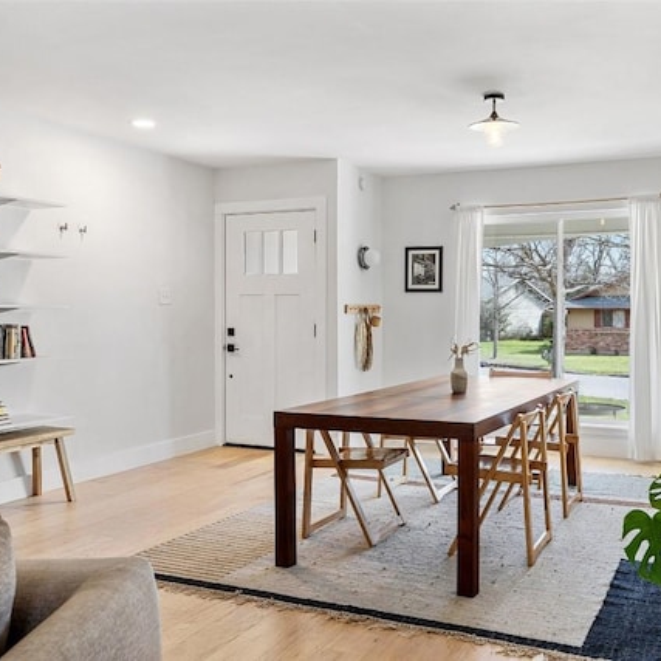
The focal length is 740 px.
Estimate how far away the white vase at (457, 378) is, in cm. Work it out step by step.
Edges: (458, 356), (458, 395)
Physical size: about 20.8 cm
Apparent size = 395 - 356 = 39 px
Depth = focal length * physical size / apparent size = 740 * 20.8 / 39 = 394.7 cm
